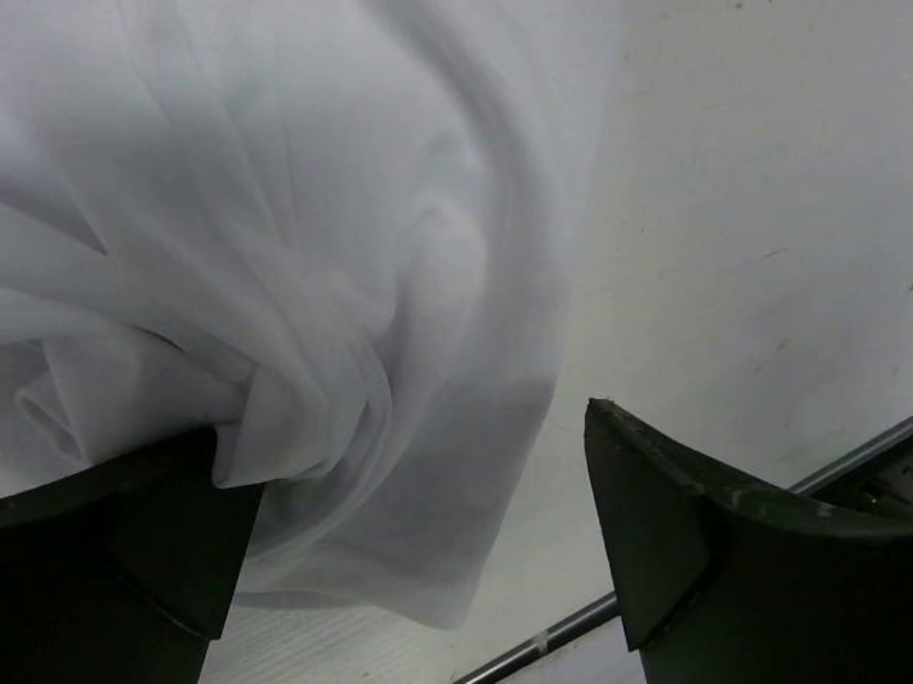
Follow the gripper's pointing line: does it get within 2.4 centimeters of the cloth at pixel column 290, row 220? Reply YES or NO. NO
